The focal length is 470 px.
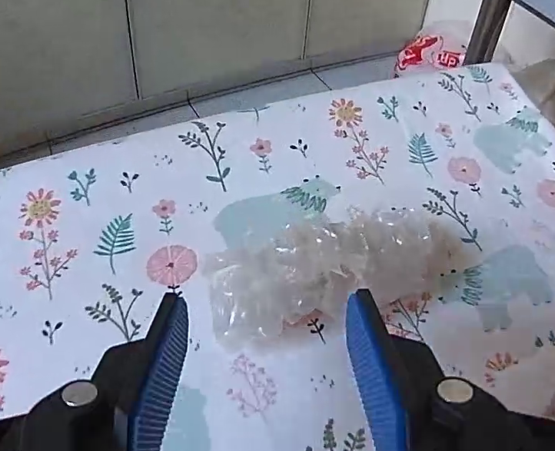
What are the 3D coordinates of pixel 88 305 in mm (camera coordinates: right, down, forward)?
(-80, 35, 188)

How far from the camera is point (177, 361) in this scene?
110 millimetres

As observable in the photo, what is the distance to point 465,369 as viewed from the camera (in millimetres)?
185

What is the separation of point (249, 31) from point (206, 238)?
32.73 inches

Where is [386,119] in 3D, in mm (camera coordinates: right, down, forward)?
(64, -62, 271)

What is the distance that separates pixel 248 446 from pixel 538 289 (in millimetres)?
158

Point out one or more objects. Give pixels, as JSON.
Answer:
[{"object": "crumpled clear plastic wrap", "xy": [313, 271]}]

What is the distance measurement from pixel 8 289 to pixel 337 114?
0.644 ft

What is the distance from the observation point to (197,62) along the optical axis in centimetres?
93.6

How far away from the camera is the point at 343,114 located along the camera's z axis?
265mm

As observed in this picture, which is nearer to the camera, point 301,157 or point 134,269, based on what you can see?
point 134,269

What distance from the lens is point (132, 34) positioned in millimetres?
809

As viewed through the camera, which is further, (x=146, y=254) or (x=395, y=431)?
(x=146, y=254)

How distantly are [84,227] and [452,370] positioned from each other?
177 millimetres

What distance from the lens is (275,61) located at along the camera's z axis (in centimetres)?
103.4

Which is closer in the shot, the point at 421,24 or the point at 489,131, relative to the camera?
the point at 489,131

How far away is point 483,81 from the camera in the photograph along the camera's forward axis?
0.303m

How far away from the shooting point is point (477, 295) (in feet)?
0.687
